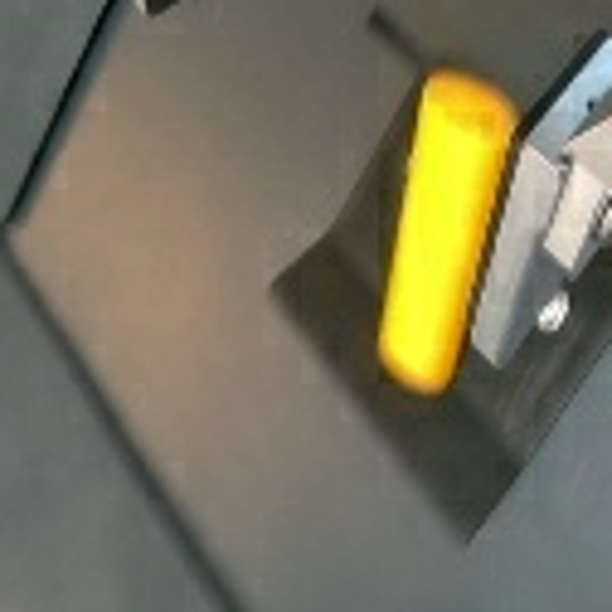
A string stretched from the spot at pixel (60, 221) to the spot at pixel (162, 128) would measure 8.3 centimetres.
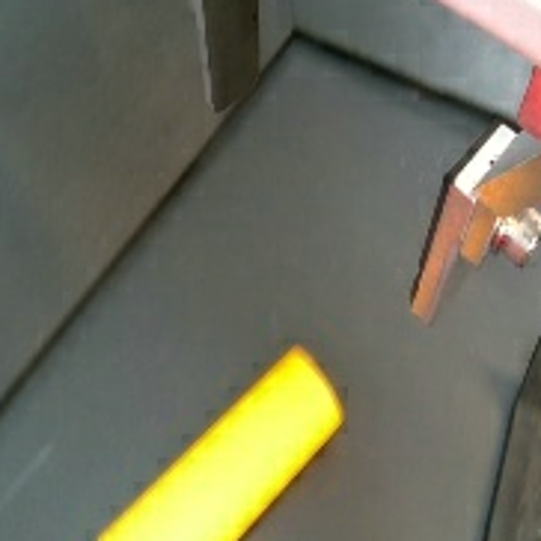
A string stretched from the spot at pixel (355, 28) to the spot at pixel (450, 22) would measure 6.6 centimetres.
